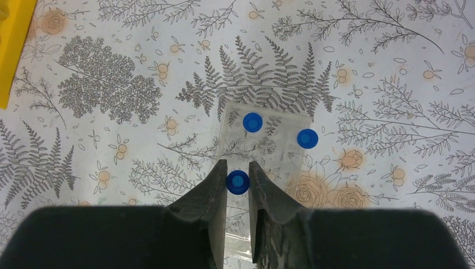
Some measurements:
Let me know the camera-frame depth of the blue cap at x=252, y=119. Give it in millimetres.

156

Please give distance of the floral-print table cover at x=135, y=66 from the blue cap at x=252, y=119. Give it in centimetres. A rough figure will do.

17

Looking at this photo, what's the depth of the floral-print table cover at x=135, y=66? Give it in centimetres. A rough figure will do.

26

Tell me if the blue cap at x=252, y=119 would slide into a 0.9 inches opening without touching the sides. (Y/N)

Y.

